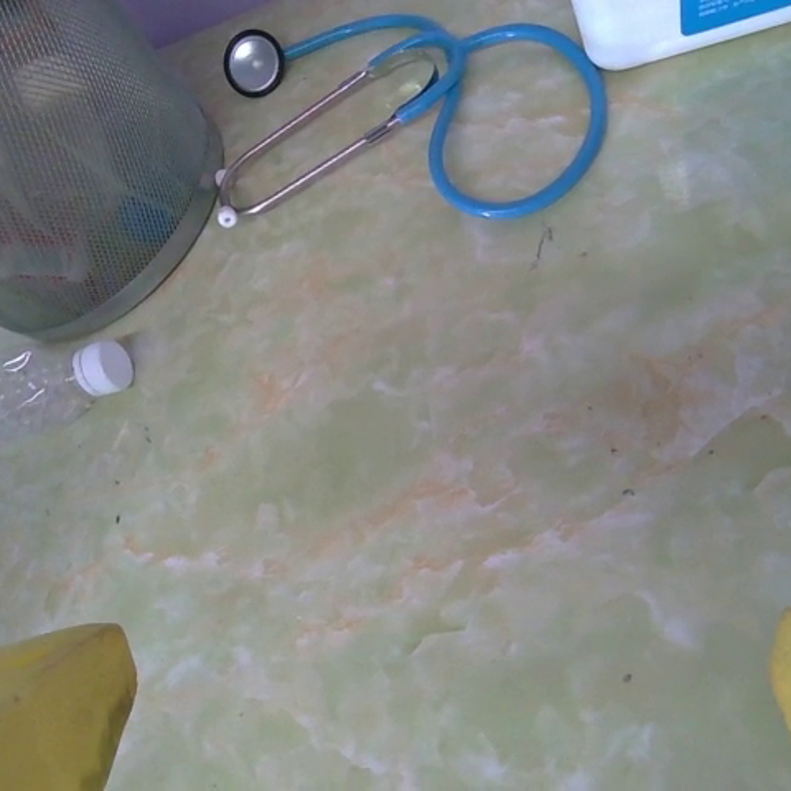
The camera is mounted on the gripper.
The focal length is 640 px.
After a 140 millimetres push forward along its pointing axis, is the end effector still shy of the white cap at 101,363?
Yes.

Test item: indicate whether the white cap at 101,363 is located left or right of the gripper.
left

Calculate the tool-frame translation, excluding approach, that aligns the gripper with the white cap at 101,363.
Left: 204 millimetres, down: 70 millimetres.

